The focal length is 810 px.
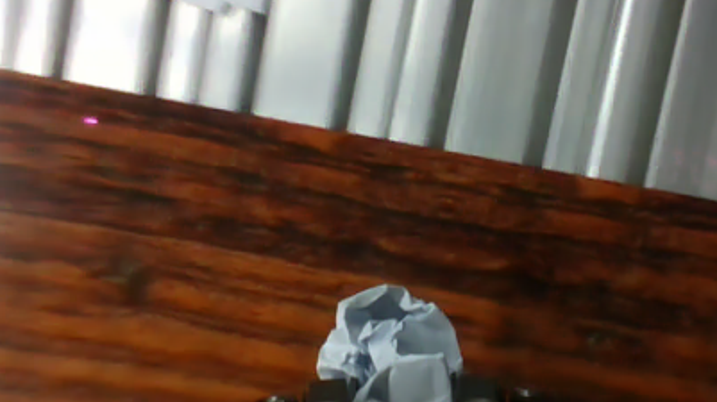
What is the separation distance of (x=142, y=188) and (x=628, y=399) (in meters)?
0.214

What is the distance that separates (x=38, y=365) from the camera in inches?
13.95

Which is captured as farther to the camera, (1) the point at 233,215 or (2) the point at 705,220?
(1) the point at 233,215

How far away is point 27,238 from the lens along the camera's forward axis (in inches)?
13.76

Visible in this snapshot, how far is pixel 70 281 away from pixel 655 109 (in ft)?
0.814

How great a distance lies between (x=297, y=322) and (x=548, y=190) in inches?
4.53

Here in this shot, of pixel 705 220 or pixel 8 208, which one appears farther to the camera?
pixel 8 208

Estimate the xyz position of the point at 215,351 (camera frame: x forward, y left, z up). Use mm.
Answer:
(342, 59, -62)

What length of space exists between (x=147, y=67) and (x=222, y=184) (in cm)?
5.7

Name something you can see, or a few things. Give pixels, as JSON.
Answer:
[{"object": "garbage", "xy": [390, 352]}]

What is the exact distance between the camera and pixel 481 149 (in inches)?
12.55

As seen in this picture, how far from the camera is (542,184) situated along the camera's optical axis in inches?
12.41

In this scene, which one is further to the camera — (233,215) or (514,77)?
(233,215)

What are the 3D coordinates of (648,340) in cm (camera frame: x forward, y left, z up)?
(31.5, -11.4, -5.5)

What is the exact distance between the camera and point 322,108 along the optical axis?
327 mm

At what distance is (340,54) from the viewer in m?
0.324

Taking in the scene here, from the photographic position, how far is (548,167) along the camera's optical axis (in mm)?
315

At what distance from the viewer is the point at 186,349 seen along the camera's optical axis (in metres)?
0.344
